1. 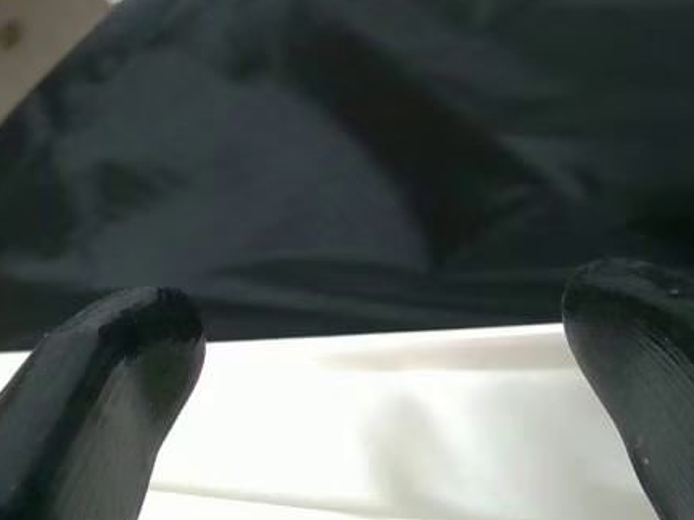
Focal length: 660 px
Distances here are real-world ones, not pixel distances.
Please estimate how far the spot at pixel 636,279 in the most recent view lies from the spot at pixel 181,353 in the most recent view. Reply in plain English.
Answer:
Between the spot at pixel 636,279 in the most recent view and the spot at pixel 181,353 in the most recent view, the distance is 6.2 cm.
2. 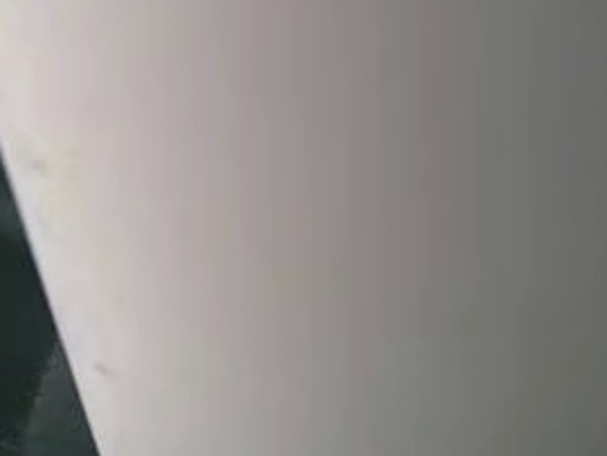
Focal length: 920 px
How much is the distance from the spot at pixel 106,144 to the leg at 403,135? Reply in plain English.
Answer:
Taking depth into account, the spot at pixel 106,144 and the leg at 403,135 are 1.7 cm apart.
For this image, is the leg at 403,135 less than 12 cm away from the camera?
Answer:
yes
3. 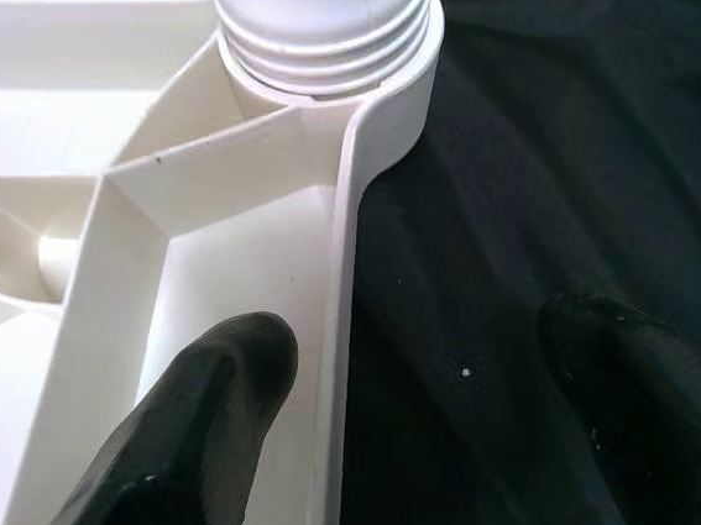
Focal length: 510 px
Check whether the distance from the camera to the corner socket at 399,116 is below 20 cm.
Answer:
yes
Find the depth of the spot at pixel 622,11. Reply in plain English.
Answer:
The camera depth at the spot at pixel 622,11 is 16.0 cm.
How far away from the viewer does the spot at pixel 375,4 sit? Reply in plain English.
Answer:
The spot at pixel 375,4 is at a depth of 9.7 cm.
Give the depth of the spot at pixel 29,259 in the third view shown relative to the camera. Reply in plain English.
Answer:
The distance from the camera to the spot at pixel 29,259 in the third view shown comes out to 14.4 cm.
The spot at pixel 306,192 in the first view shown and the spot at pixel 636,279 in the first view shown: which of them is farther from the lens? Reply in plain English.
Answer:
Ranking the spot at pixel 306,192 in the first view shown and the spot at pixel 636,279 in the first view shown by depth, the farther comes out as the spot at pixel 306,192 in the first view shown.
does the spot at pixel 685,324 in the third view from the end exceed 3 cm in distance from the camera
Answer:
yes
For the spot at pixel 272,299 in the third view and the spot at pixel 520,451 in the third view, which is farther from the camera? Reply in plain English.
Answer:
Measured from the camera, the farther of the spot at pixel 272,299 in the third view and the spot at pixel 520,451 in the third view is the spot at pixel 272,299 in the third view.
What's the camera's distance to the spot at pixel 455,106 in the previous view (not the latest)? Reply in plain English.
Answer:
The distance from the camera to the spot at pixel 455,106 in the previous view (not the latest) comes out to 4.7 cm.
